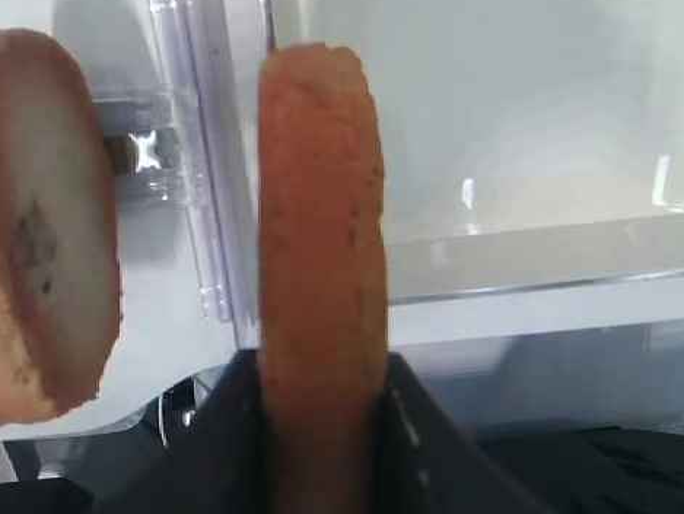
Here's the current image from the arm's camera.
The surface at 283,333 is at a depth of 95 mm.
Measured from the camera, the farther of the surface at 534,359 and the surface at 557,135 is the surface at 534,359.
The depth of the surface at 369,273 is 95 mm.
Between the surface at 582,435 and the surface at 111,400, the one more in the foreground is the surface at 111,400.
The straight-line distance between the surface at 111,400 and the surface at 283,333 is 200 mm.
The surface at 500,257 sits 245 mm from the camera.
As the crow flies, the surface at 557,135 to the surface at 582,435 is 381 mm.
